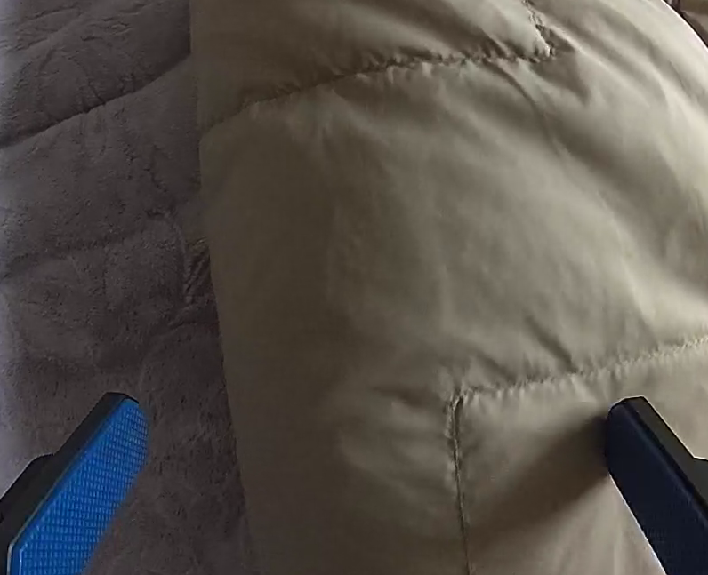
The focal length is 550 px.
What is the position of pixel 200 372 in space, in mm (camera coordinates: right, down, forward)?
(-60, 34, 210)

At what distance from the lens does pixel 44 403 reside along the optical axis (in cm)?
19.3

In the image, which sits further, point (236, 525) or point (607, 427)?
point (236, 525)

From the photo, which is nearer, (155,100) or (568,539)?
(568,539)

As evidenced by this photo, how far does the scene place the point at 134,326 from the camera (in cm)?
20.5

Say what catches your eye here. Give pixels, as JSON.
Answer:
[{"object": "padded jacket", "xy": [455, 185]}]

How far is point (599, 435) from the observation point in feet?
0.353

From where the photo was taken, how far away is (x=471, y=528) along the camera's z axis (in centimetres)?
10.6

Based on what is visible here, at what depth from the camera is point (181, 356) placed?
8.23 inches

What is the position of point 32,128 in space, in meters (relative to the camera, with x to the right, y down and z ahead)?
(-0.138, -0.065, 0.199)

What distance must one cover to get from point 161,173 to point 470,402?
16.1cm

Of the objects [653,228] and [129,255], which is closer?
[653,228]

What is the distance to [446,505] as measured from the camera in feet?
0.348

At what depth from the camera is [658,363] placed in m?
0.112

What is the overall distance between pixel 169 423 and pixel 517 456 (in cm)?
14.6

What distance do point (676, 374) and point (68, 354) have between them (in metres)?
0.207

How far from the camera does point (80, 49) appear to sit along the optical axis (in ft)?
0.663

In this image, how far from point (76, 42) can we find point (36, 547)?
21.1cm
